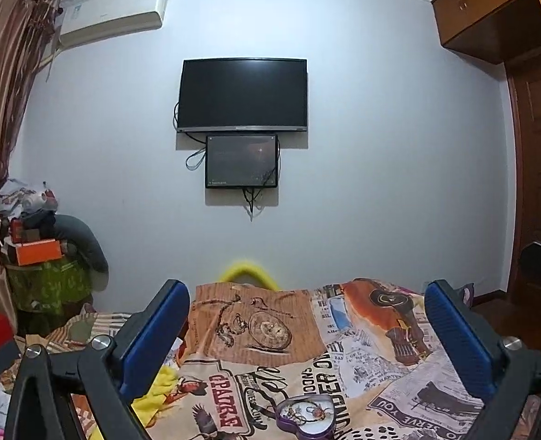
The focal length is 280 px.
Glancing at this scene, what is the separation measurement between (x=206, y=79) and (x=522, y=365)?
168.5cm

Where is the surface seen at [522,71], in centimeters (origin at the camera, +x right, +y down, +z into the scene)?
(193.3, -114.6, 130.7)

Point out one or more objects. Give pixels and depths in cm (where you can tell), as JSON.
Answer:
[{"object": "purple heart-shaped jewelry box", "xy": [307, 419], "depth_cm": 37.6}, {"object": "TV", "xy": [244, 95], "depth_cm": 146.3}, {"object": "printed bedspread", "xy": [407, 393], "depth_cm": 38.5}, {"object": "orange box", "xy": [37, 252]}]

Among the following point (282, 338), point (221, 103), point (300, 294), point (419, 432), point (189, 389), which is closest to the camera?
point (419, 432)

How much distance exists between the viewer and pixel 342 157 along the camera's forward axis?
1602mm

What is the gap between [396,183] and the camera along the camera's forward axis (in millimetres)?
1637

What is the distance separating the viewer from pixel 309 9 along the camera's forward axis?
148.6 cm

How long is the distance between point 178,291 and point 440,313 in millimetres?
108

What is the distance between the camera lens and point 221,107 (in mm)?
1464

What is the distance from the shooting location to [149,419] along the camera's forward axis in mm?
388

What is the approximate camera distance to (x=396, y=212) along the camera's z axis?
1.657 meters

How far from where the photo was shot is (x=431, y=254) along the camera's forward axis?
1705 mm

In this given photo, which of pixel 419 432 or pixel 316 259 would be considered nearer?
pixel 419 432

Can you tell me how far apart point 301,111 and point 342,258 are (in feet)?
2.939

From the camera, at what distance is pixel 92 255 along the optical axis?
144.5 cm

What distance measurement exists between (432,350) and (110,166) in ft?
5.984

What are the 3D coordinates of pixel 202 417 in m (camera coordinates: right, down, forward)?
(-0.128, 0.337, 0.389)

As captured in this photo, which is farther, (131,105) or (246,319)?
(131,105)
